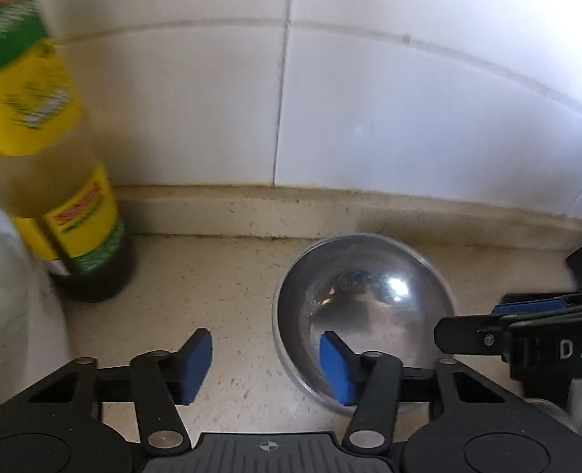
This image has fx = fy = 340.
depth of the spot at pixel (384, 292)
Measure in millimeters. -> The spot at pixel (384, 292) sits about 208 millimeters away.
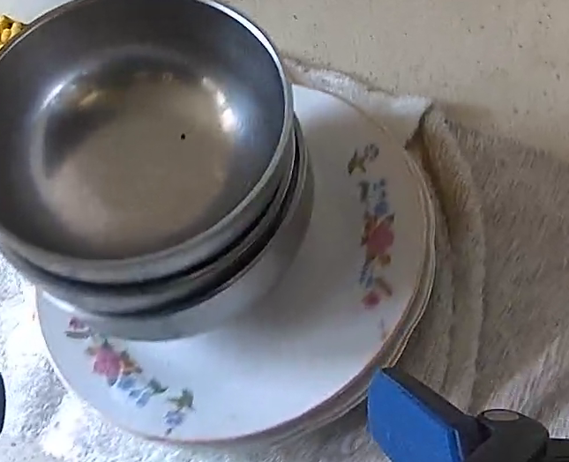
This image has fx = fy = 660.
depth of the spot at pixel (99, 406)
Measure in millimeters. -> The spot at pixel (99, 406) sits about 242 millimeters away.
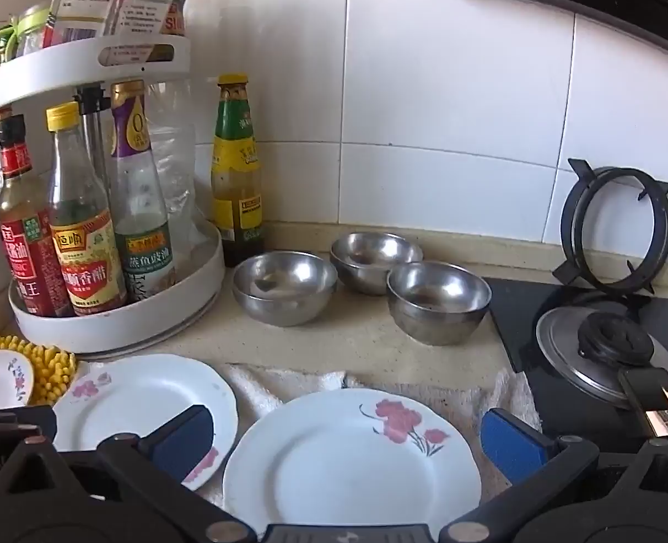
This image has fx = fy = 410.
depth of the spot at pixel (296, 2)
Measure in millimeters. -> The spot at pixel (296, 2) sits about 471 millimeters away.
